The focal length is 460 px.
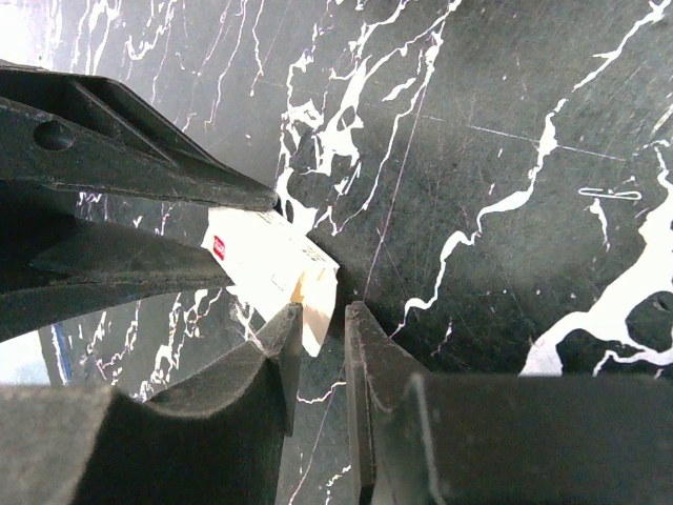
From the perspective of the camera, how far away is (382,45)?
143 mm

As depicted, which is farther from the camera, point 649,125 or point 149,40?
point 149,40

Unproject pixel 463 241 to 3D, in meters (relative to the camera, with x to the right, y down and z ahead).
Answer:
(0.035, -0.003, 0.125)

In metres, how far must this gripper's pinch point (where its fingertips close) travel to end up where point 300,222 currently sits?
0.040

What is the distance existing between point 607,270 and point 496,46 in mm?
62

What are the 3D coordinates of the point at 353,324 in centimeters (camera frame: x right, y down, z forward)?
(0.5, 2.0, 12.5)

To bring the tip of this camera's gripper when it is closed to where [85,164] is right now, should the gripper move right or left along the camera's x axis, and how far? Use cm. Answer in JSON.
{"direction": "left", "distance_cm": 6.7}

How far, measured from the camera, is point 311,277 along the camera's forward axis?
0.508ft

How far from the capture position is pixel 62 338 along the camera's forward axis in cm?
41.3

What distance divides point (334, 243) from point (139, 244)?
0.263ft

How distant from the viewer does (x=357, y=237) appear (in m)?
0.154

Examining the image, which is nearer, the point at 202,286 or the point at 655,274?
the point at 655,274

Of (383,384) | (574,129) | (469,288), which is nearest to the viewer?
(383,384)

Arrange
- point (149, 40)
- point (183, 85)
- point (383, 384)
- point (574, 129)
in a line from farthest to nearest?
1. point (149, 40)
2. point (183, 85)
3. point (574, 129)
4. point (383, 384)

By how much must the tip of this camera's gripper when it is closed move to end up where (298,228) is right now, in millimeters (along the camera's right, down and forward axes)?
(-10, -28, 25)

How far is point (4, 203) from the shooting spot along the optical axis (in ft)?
0.493

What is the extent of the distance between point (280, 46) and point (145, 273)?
10.0cm

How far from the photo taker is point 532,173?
0.111 m

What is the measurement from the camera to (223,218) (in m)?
0.176

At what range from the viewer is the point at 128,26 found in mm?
282

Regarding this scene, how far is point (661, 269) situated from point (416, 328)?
0.214ft

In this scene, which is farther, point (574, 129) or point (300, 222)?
point (300, 222)

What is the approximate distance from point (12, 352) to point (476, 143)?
2.149 feet

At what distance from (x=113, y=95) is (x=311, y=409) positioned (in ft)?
0.460

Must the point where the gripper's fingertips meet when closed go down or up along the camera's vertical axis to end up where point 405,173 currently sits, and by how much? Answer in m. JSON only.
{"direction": "up", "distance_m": 0.043}

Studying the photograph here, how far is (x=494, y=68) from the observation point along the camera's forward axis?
117 mm

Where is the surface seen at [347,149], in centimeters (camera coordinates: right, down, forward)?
(0.4, -3.5, 15.5)
